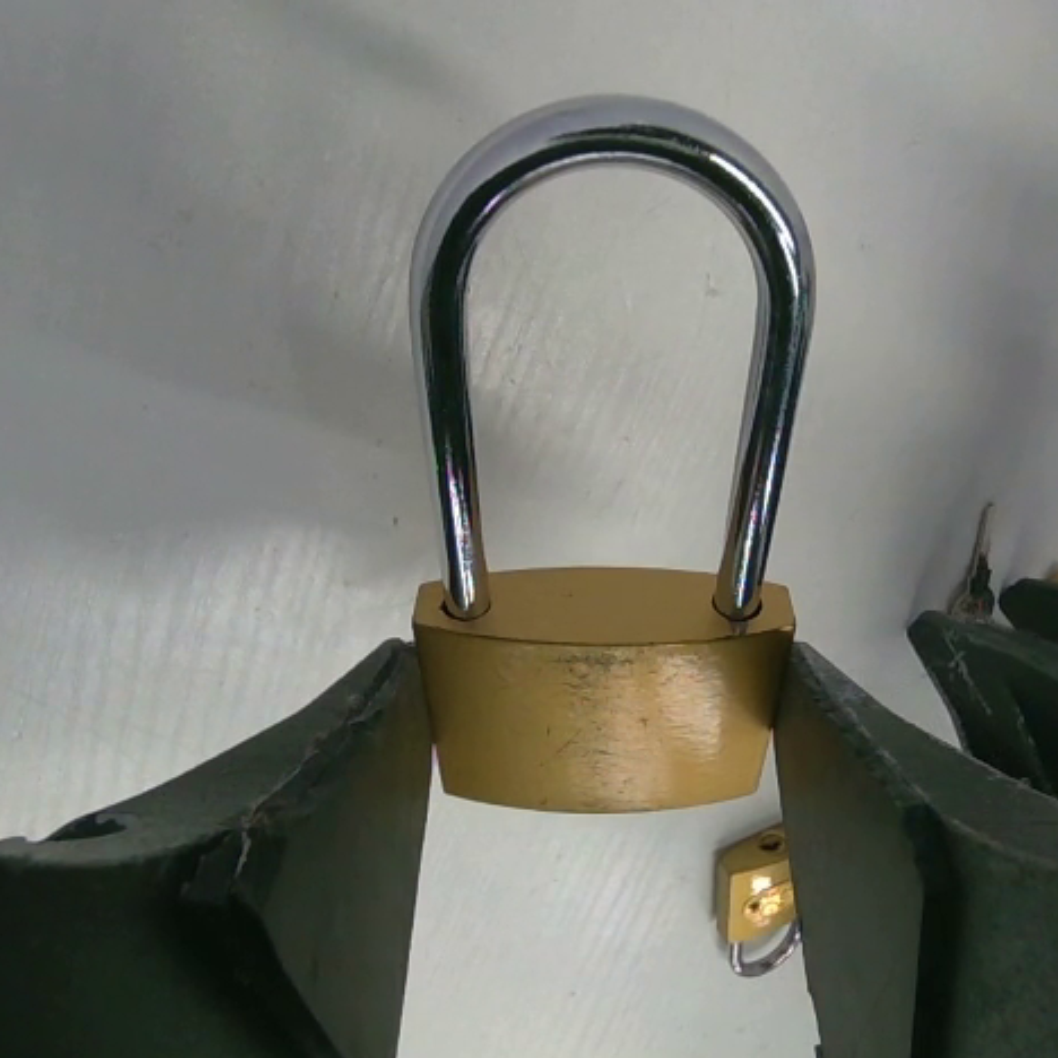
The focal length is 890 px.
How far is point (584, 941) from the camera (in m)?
0.257
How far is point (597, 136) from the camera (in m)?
0.092
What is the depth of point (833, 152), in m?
0.191
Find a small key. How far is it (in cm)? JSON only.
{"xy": [973, 600], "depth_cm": 27.6}
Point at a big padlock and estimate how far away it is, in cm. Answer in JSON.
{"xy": [586, 688], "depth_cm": 12.6}
